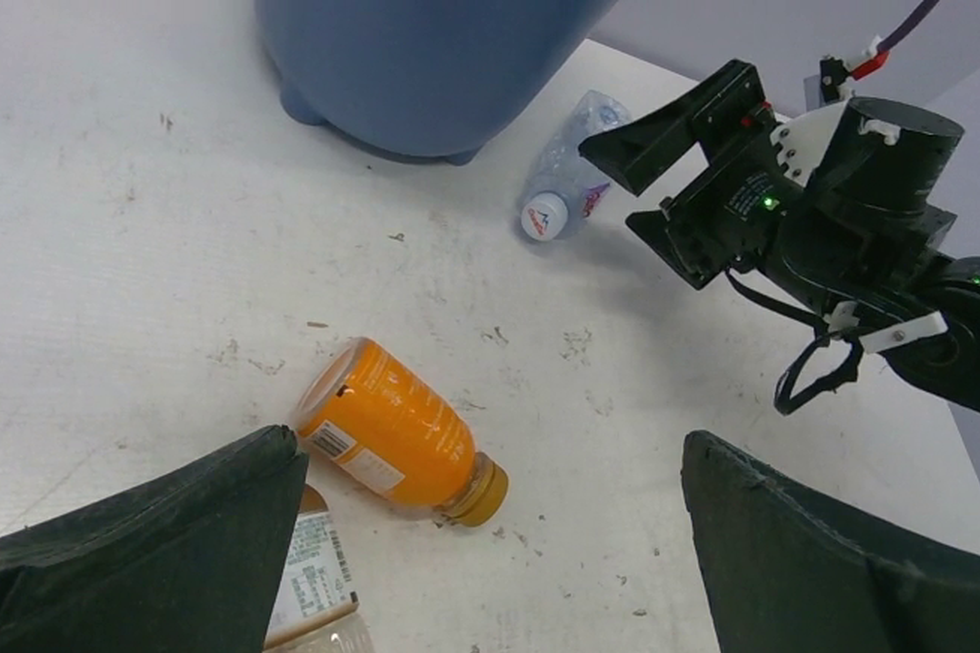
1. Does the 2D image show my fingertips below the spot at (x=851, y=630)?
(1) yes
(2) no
2
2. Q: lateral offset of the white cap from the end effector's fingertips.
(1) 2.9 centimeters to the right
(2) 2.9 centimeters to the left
1
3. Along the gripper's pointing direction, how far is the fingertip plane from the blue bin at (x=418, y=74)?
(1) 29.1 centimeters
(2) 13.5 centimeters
1
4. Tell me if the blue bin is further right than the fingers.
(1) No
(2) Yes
1
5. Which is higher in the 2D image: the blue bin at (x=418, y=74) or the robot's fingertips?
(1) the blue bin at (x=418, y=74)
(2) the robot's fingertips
1
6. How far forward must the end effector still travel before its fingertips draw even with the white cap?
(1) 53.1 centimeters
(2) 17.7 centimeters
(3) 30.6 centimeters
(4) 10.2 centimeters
3
